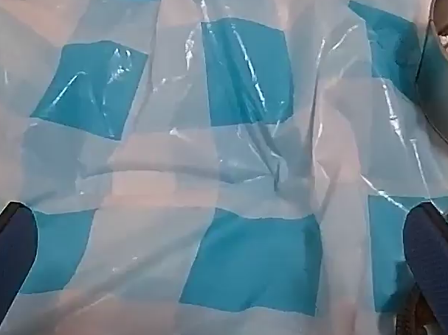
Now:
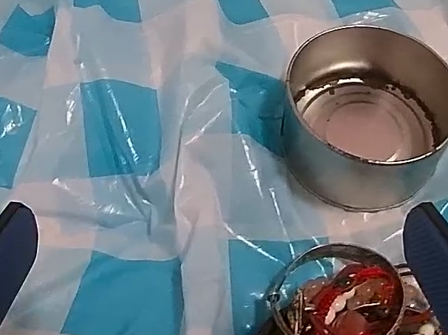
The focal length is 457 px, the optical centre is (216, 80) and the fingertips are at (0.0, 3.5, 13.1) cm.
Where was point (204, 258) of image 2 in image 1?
[346, 216]
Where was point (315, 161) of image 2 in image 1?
out of view
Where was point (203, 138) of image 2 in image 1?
[341, 82]
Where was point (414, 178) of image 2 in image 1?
out of view
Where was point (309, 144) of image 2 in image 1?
out of view
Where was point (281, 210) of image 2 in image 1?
[423, 164]
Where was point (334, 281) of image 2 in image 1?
out of view
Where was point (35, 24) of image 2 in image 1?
out of view
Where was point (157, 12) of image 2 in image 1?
out of view
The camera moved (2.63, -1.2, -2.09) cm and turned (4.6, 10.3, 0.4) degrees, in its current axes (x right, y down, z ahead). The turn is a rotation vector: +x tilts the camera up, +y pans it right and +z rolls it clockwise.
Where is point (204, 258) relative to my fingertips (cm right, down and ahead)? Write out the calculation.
Same point in image 1: (346, 216)
Lens distortion: too large to triangulate
Depth by eye ≈ 19.0 cm
Right of the camera ≈ -0.5 cm
Down from the camera ≈ 7.8 cm
Offset = (right, down, depth) - fingertips = (-0.5, 7.8, 19.0) - (0.0, 3.5, 13.1) = (-0.5, 4.3, 5.9) cm
Between the fingers? no
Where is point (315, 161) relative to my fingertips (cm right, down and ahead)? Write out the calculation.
Same point in image 1: out of view, so can't triangulate
Depth by eye ≈ 21.3 cm
Right of the camera ≈ 4.7 cm
Down from the camera ≈ 3.9 cm
Offset = (right, down, depth) - fingertips = (4.7, 3.9, 21.3) - (0.0, 3.5, 13.1) = (4.7, 0.4, 8.2) cm
Between the fingers? no
